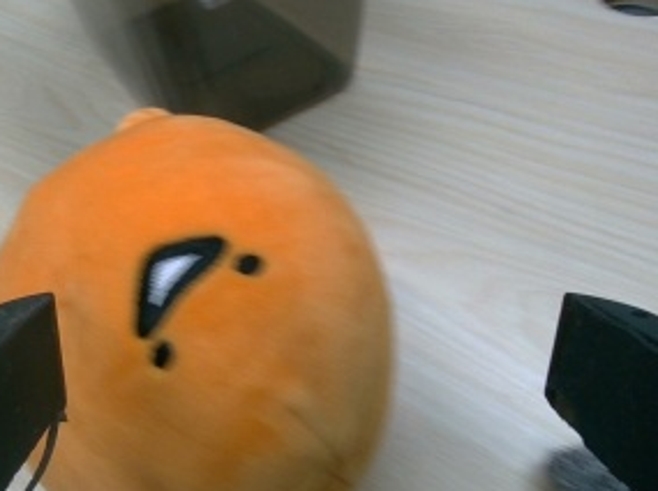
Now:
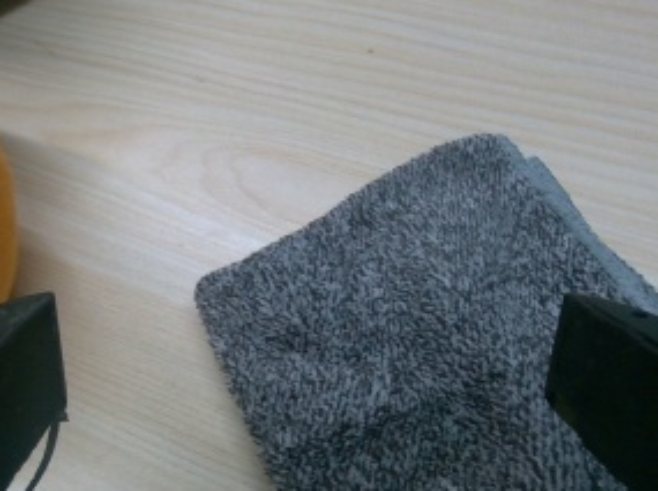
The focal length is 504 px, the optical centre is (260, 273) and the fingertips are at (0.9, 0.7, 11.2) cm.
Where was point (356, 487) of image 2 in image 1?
out of view
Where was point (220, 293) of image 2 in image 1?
[590, 480]
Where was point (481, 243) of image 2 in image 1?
out of view
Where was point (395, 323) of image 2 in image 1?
out of view
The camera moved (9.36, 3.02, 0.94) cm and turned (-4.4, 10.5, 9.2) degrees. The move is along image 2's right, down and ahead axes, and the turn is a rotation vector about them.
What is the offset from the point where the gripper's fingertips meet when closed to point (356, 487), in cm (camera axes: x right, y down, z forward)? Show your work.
Match in image 1: out of view, so can't triangulate
Depth ≈ 13.6 cm
Right of the camera = (x - centre x) · depth / focal length = (356 - 260) · 13.6 / 504 = 2.6 cm
Down from the camera = (y - centre y) · depth / focal length = (487 - 273) · 13.6 / 504 = 5.8 cm
Offset = (right, down, depth) - fingertips = (2.6, 5.8, 13.6) - (0.9, 0.7, 11.2) = (1.7, 5.1, 2.4) cm
Would the fingertips close on that exact spot? no
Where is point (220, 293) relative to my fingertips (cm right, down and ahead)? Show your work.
Match in image 1: (590, 480)
Lens distortion: small
Without the rotation = (590, 480) rotated by (4.4, -10.5, -9.2) degrees = (487, 377)
Disparity in x = 487 - 220 = 267 px
Pixels from centre = 487 - 260 = 227 px
Depth = (focal length · move right - pixels from centre · move ahead) / disparity = (504 · 9.36 - 227 · 0.94) / 267 = (4717.44 - 213.38) / 267 = 4504.06 / 267 = 16.9 cm
Right of the camera = (x - centre x) · depth / focal length = (220 - 260) · 16.9 / 504 = -1.3 cm
Down from the camera = (y - centre y) · depth / focal length = (293 - 273) · 16.9 / 504 = 0.7 cm
Offset = (right, down, depth) - fingertips = (-1.3, 0.7, 16.9) - (0.9, 0.7, 11.2) = (-2.2, 0.0, 5.7) cm
Would the fingertips close on that exact spot? no
